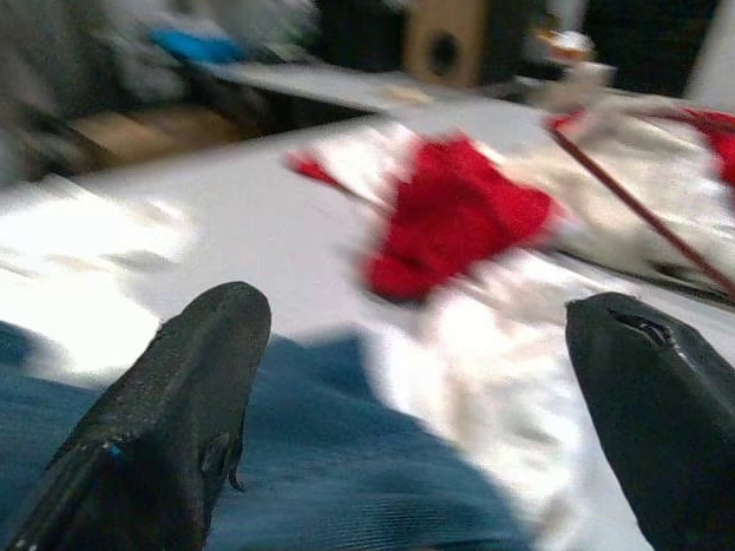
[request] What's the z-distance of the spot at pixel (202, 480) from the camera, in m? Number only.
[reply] 0.068
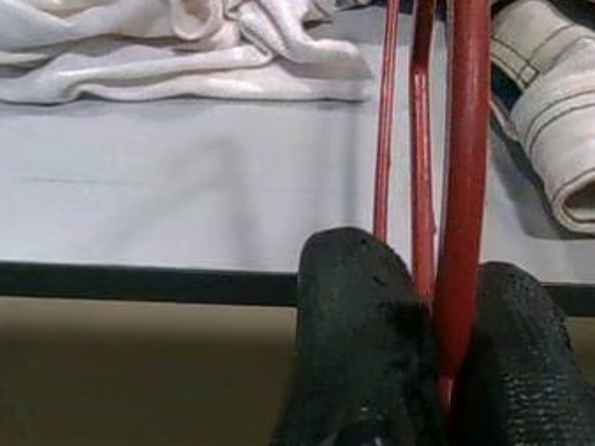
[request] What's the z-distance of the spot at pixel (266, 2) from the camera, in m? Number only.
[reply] 0.321
